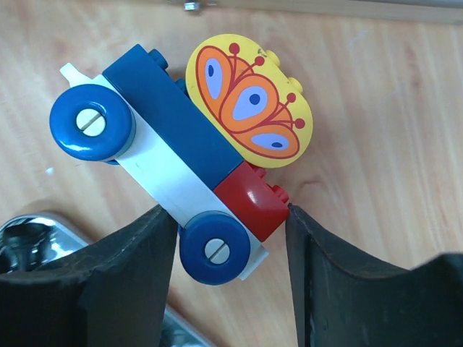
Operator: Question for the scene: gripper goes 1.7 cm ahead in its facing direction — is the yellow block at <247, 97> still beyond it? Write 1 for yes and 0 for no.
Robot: 1
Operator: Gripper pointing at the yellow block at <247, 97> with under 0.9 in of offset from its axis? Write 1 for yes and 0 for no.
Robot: 0
